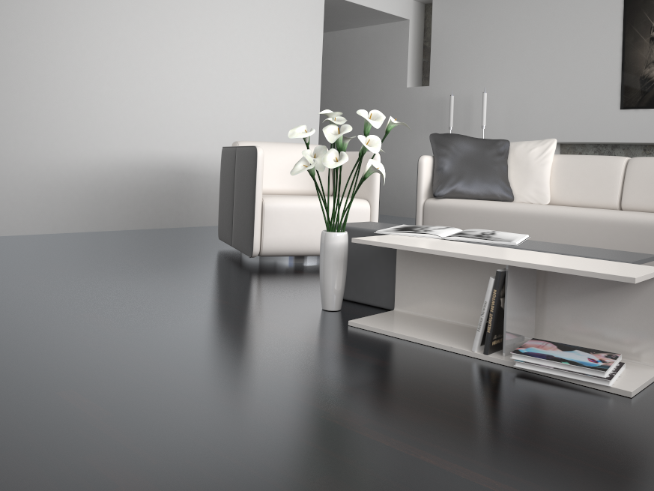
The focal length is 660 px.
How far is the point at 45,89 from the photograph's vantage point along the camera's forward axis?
14.7ft

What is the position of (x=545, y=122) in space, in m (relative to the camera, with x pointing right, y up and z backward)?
(2.11, 1.18, -6.29)

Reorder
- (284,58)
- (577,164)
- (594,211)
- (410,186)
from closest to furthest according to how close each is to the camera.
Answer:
(594,211)
(577,164)
(284,58)
(410,186)

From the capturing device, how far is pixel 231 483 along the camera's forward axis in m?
1.26

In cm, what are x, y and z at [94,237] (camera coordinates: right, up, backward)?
(-161, 6, -459)

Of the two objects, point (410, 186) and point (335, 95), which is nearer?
point (410, 186)

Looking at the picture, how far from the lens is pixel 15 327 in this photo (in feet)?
7.26

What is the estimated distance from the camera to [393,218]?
7305 millimetres

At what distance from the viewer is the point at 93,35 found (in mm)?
4666

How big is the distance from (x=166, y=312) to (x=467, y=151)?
8.57ft

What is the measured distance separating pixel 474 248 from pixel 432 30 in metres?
5.44

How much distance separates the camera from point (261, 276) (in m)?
3.37

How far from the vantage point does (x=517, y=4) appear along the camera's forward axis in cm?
638

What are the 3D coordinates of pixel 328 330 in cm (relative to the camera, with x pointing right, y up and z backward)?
(0, -29, -237)

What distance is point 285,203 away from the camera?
363 cm

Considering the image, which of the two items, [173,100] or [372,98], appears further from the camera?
[372,98]

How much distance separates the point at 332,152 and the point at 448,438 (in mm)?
1160

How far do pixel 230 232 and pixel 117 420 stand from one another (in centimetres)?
259

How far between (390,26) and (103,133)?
3988 millimetres

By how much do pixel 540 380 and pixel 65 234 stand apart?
12.2 ft

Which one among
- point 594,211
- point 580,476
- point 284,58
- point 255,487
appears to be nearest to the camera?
point 255,487

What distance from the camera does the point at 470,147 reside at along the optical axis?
443 centimetres
